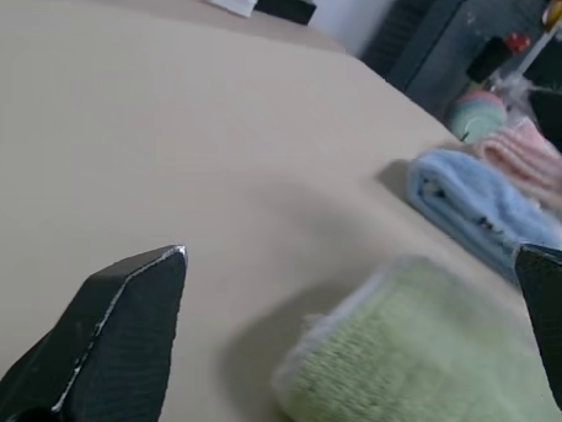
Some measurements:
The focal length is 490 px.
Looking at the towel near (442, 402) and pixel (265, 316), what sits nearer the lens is the towel near (442, 402).
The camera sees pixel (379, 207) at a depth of 39.5 centimetres.
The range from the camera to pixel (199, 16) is 57.5 centimetres.
